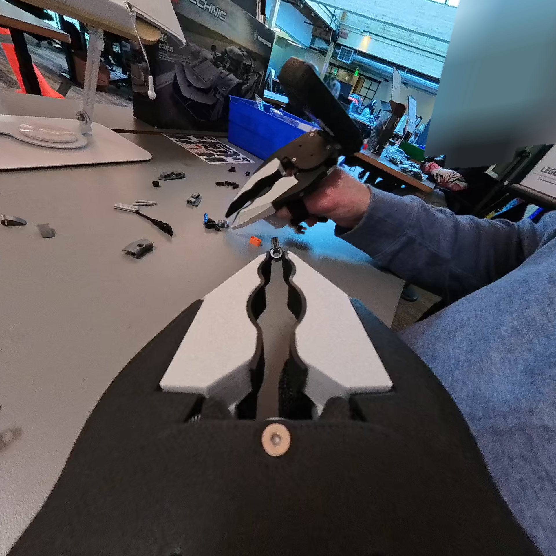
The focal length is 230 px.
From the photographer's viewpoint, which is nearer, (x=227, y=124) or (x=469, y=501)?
(x=469, y=501)

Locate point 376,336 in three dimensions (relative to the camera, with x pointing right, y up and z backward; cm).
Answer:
(3.3, -2.0, -7.8)

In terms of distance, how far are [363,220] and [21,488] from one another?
0.359 m

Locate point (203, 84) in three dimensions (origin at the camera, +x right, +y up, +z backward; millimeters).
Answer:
(-182, 475, -571)

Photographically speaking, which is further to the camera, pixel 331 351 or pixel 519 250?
pixel 519 250

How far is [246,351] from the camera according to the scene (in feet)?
0.240

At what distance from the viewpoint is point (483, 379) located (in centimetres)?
16.4

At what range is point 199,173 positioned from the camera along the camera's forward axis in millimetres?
428

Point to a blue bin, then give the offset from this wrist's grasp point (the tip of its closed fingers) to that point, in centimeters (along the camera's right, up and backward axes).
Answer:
[261,126], offset (-4.1, 35.8, -42.5)

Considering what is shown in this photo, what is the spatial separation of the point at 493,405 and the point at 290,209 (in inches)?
10.17

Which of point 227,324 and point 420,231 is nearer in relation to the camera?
point 227,324

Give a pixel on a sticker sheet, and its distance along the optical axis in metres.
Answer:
(210, 148), 0.552 metres

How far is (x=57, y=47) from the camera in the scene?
12.954ft

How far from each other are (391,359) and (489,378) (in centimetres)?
15.1

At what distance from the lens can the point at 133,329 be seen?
177 millimetres

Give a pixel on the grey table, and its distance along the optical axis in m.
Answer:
(90, 301), 0.183 m

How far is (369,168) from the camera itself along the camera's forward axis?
162.5 cm

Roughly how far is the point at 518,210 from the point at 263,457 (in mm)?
2368

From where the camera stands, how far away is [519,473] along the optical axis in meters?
0.121

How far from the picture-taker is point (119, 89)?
361.4 centimetres

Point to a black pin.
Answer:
(275, 249)
